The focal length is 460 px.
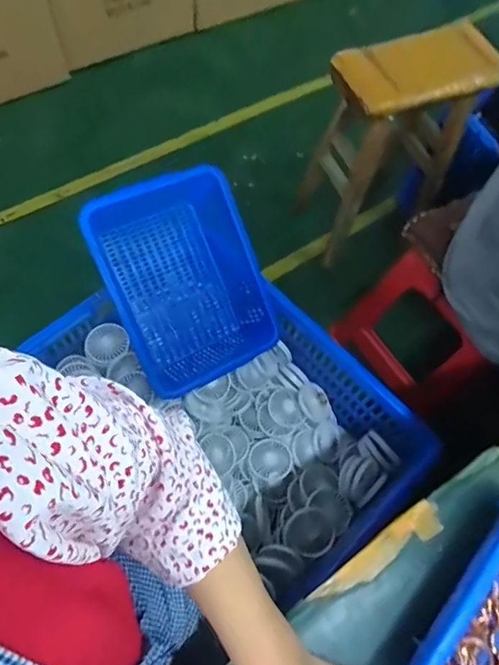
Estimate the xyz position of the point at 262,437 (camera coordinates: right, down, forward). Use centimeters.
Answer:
(2.9, 22.8, 99.5)

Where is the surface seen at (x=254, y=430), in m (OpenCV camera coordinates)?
(0.010, 0.217, 1.007)

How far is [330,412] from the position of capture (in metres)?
1.001

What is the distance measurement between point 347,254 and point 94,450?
144.7 centimetres

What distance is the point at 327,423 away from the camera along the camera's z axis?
3.237 feet

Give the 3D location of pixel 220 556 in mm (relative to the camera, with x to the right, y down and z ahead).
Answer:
(-23, 175, 355)

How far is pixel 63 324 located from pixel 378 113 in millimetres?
753

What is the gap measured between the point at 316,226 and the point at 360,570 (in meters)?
1.099

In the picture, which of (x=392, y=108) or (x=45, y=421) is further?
(x=392, y=108)

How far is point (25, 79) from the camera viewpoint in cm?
157.4

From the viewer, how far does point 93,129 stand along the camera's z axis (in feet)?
5.422

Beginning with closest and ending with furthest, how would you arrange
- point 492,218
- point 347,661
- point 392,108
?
point 347,661
point 492,218
point 392,108

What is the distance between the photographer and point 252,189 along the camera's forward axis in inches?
59.80

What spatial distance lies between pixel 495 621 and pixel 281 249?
1149mm

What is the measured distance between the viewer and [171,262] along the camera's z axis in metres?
0.950

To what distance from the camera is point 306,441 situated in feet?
3.127

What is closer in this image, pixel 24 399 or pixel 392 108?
pixel 24 399

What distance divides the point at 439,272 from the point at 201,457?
70.0 cm

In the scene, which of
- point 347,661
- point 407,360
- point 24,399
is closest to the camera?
point 24,399

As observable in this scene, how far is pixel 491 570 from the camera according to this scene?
0.372 m

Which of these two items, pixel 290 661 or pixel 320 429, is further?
pixel 320 429

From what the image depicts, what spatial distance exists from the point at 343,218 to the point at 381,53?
1.275 ft

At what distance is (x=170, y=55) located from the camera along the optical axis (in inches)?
66.97
